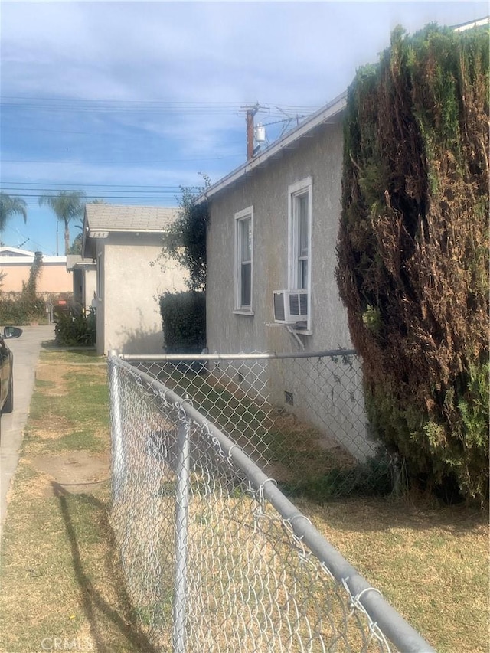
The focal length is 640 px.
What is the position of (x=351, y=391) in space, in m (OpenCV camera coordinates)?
(1.04, 0.63, 6.19)

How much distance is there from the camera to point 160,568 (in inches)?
124

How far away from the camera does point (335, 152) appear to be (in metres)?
6.60

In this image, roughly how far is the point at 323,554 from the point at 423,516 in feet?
10.8

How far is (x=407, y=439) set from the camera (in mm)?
4047

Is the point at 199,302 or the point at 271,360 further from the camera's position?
the point at 199,302

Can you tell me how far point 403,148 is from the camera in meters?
3.80

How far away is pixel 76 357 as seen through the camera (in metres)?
16.8

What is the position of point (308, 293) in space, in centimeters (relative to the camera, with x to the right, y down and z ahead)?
(73, -38, 738)

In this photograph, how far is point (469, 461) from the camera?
382 centimetres

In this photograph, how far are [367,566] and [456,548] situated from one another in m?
0.63

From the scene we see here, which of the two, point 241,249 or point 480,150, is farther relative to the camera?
point 241,249

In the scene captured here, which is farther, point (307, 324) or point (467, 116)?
point (307, 324)

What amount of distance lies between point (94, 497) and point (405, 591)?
9.37ft

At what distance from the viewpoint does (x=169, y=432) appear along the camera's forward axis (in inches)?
139

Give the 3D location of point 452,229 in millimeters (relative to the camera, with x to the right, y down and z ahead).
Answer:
(1172, -548, 3600)

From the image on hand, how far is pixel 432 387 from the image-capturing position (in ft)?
12.4

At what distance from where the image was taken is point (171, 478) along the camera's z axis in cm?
423

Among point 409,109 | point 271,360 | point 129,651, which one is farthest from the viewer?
point 271,360

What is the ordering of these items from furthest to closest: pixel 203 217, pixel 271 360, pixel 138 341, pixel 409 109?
pixel 138 341, pixel 203 217, pixel 271 360, pixel 409 109

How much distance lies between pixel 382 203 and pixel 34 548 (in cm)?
324

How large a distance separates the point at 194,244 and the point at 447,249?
31.9ft

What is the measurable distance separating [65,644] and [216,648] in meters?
0.95
